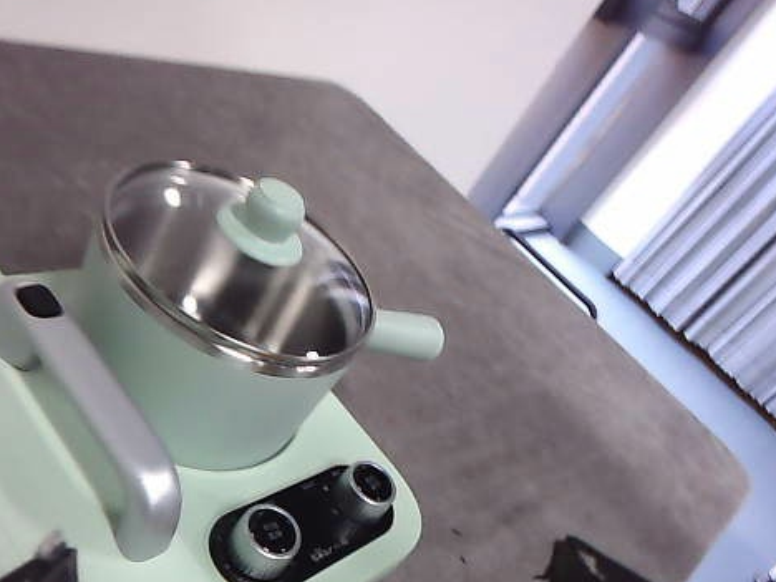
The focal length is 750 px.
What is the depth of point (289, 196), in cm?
39.0
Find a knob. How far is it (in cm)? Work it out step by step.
Pixel: (264, 539)
Edge pixels: (242, 573), (285, 509)
Span in pixels = √((285 − 242)² + (573 − 509)²) = 77 px
Physical span ≈ 4.1 cm
Distance from the camera = focal length × physical span / span in pixels = 750 × 4.1 / 77 = 39.9 cm
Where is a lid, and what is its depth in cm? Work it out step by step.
Pixel: (221, 254)
Edge pixels: (104, 210), (372, 317)
Span in pixels = √((372 − 104)² + (317 − 210)²) = 289 px
Physical span ≈ 15.6 cm
Distance from the camera = focal length × physical span / span in pixels = 750 × 15.6 / 289 = 40.5 cm
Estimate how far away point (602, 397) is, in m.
0.83
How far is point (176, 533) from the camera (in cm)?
33.8
